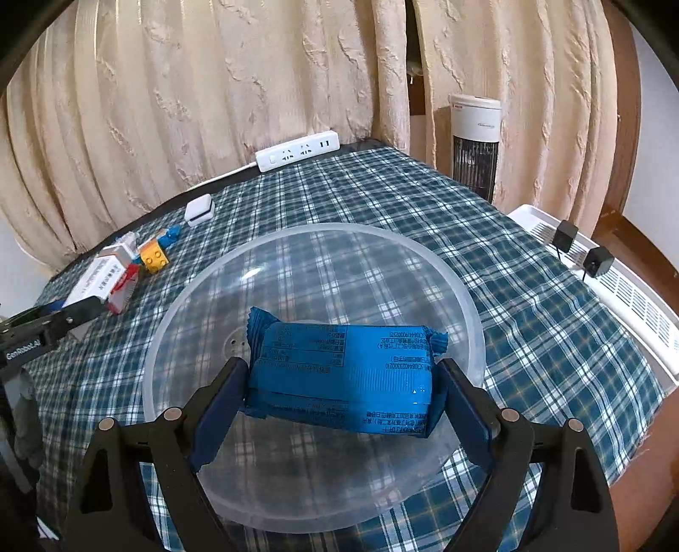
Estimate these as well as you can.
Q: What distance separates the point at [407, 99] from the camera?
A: Looking through the camera, the point at [407, 99] is about 438 millimetres away.
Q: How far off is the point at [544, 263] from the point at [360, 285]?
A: From the point at [360, 285] to the point at [544, 263] it is 180 millimetres.
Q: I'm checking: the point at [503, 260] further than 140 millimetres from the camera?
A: Yes
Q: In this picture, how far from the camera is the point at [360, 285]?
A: The picture puts the point at [360, 285] at a depth of 217 millimetres.
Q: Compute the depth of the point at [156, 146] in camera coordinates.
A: Seen from the camera, the point at [156, 146] lies at a depth of 416 millimetres.
